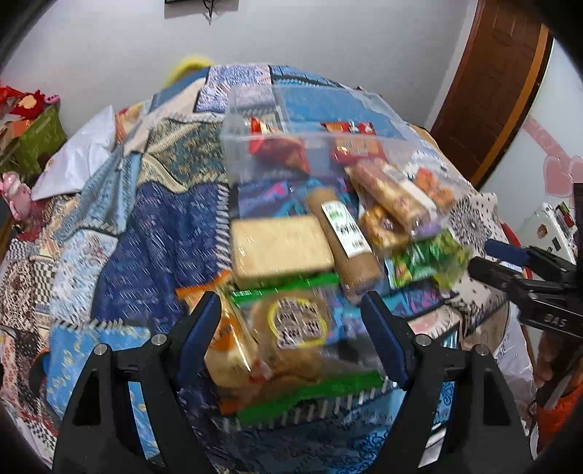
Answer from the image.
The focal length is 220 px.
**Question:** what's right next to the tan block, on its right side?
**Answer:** a brown tube-like item

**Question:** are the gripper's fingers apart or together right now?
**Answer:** the gripper is open, with its fingers spread apart.

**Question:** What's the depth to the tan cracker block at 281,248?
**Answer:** 6.6 inches or so.

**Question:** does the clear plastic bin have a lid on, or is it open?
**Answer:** it's open at the top.

